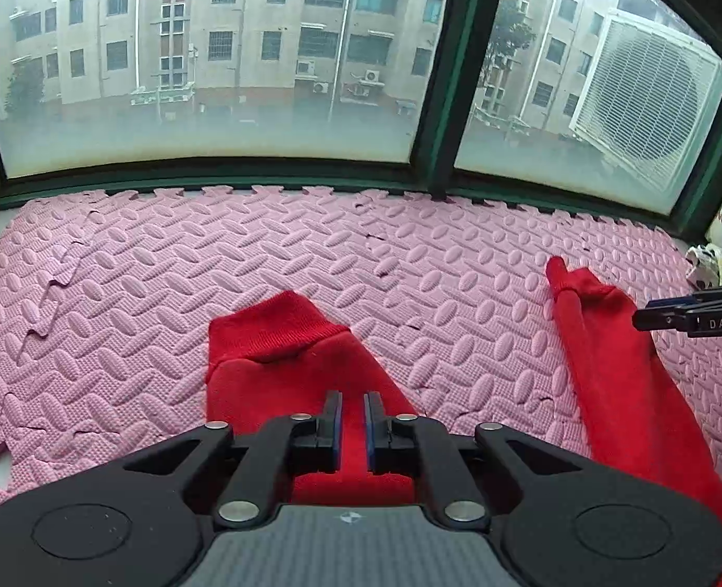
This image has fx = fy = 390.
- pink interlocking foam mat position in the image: (298, 252)
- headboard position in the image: not in this picture
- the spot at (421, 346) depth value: 11 in
